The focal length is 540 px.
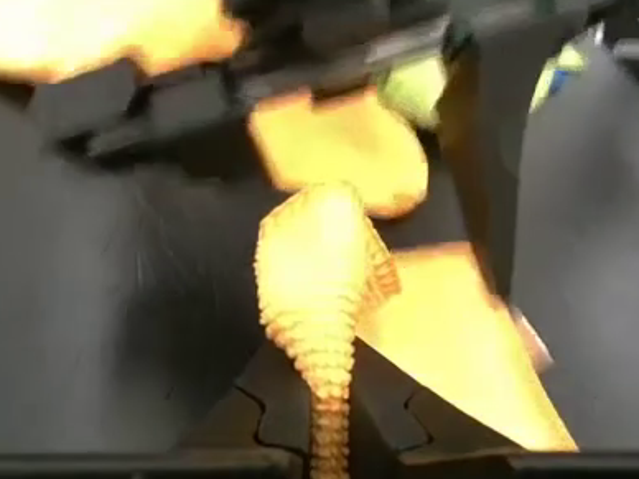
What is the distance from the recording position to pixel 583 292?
0.27 m

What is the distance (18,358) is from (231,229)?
106 mm

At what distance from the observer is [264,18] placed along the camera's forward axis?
0.500ft

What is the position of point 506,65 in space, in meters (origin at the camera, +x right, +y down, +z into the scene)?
(0.049, -0.046, 0.148)

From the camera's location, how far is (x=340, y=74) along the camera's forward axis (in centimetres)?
16.3

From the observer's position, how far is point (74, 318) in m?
0.20

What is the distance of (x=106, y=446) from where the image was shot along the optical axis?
0.578ft

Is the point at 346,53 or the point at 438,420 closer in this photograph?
the point at 438,420

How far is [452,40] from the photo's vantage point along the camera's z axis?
0.15 m

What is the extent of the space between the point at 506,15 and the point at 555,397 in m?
0.16

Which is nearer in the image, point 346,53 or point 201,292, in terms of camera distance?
point 346,53

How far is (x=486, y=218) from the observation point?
158 mm

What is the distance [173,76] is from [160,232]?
104 millimetres

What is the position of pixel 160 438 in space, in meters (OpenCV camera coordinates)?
(-0.057, 0.071, 0.183)

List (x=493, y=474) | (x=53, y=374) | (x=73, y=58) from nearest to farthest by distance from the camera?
(x=493, y=474) → (x=53, y=374) → (x=73, y=58)

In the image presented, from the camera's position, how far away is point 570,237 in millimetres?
296

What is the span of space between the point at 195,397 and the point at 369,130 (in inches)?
6.54

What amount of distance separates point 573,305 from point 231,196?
17.2 centimetres

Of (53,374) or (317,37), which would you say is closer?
(317,37)

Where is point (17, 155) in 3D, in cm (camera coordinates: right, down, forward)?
(-15.0, -4.2, 24.9)

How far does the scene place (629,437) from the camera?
0.740 ft

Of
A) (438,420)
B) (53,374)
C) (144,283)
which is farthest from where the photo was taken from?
(144,283)

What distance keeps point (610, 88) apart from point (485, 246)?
0.31 meters
